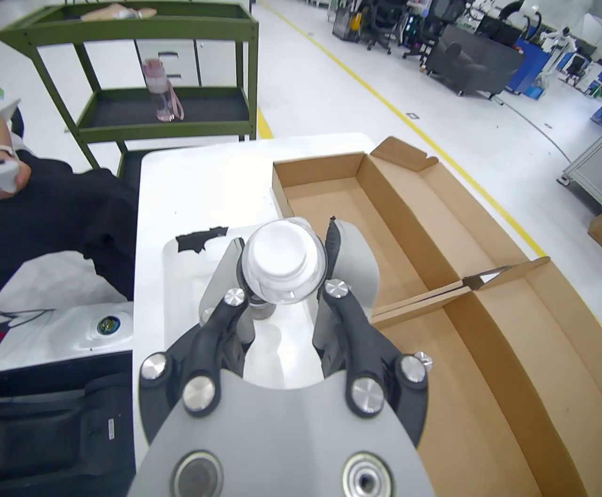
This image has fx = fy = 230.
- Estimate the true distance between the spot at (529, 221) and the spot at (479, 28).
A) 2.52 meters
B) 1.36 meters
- A
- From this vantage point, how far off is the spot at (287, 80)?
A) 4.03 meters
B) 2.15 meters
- B
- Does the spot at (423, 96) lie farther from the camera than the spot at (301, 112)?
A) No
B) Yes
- B
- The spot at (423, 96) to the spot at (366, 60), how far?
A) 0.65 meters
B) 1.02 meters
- B
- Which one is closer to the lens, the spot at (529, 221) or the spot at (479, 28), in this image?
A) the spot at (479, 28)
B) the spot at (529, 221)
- B
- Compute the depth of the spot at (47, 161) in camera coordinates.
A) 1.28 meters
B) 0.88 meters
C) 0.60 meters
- C
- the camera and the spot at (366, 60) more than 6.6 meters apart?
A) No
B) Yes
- A
